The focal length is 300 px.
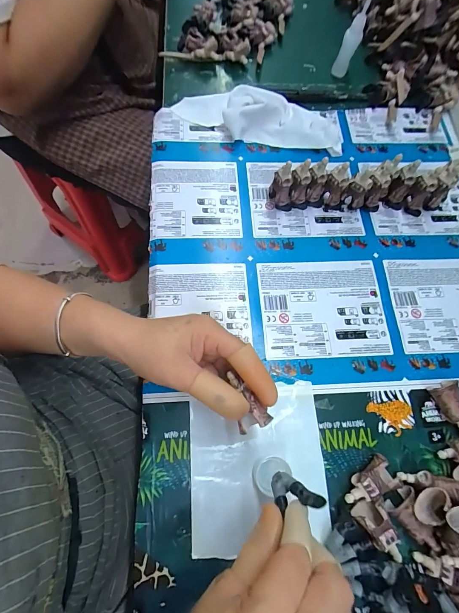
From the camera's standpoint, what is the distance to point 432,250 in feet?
1.207

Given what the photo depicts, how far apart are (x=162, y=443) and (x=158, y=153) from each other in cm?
33.6

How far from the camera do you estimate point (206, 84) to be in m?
0.434

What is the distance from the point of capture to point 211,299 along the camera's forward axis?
1.054ft

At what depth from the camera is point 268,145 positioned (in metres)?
0.394

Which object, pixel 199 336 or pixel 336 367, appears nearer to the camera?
pixel 199 336

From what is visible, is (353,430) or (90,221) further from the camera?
(90,221)

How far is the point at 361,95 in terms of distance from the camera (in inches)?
16.88

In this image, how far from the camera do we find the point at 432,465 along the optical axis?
293 mm

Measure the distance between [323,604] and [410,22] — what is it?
24.52 inches

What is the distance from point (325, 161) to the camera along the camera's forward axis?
321 millimetres

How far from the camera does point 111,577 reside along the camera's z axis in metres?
0.295

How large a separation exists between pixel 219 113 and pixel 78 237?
76.1cm

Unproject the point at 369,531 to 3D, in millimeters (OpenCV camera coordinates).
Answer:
(116, 188, 257)

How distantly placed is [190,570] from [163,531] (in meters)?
0.036

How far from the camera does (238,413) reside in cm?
23.0

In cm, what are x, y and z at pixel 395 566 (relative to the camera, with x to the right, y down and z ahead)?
(13.4, 21.2, 25.2)

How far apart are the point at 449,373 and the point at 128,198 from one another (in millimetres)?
595

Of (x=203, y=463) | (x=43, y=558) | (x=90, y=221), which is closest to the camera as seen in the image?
(x=43, y=558)

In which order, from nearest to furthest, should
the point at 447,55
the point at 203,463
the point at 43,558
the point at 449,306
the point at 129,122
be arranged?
the point at 43,558, the point at 203,463, the point at 449,306, the point at 447,55, the point at 129,122

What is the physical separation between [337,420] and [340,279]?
15.1cm

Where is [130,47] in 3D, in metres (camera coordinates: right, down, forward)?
(-0.198, -0.514, 0.589)
